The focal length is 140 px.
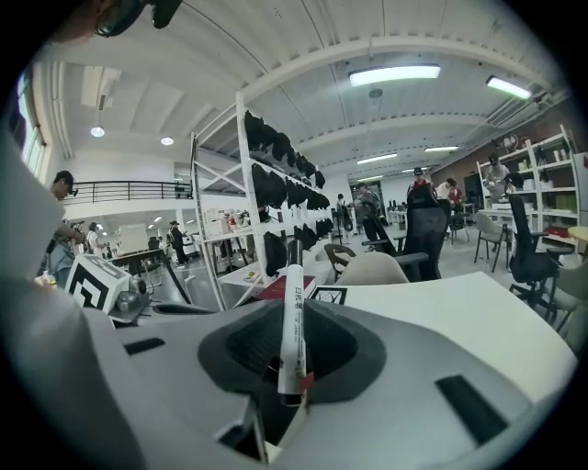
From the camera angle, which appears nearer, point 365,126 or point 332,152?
point 365,126

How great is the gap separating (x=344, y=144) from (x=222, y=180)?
11.136 ft

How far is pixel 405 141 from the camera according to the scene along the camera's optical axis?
2.784m

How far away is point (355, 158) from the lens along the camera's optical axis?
3962mm

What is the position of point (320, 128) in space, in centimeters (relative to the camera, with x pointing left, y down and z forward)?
(-55.6, -216.6, 244.7)

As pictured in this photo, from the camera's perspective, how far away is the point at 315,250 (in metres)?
1.551

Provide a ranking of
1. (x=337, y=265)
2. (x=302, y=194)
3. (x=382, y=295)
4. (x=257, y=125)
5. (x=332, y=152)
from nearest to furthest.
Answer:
(x=382, y=295), (x=257, y=125), (x=302, y=194), (x=337, y=265), (x=332, y=152)

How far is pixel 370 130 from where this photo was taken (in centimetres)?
230.6

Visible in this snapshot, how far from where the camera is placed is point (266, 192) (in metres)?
0.754

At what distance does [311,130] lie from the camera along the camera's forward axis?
251.7 cm

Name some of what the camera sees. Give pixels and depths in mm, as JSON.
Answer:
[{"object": "white pen", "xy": [292, 322], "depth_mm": 101}]

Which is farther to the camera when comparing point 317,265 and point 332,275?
point 317,265

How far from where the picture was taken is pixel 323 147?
10.336ft

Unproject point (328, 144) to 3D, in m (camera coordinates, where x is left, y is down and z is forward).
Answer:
(-0.866, -2.172, 3.033)

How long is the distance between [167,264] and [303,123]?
3052 mm

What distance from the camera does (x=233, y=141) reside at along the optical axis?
3.473 ft

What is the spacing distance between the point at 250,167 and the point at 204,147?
71.1 cm

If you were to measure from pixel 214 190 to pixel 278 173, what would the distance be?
594 mm
